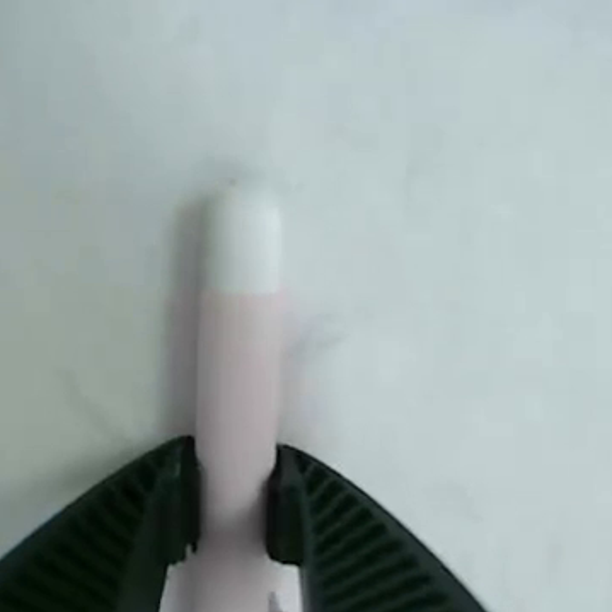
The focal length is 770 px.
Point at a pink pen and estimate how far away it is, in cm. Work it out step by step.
Location: (239, 350)
Edge pixels: (201, 467), (271, 469)
Apparent size = sqrt((271 - 201)^2 + (469 - 467)^2) = 70 px
Actual size ≈ 1.1 cm
Depth = focal length * actual size / apparent size = 770 * 1.1 / 70 = 12.1 cm
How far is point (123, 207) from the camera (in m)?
0.115
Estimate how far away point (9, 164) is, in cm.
11.3
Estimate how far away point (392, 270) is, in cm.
11.8
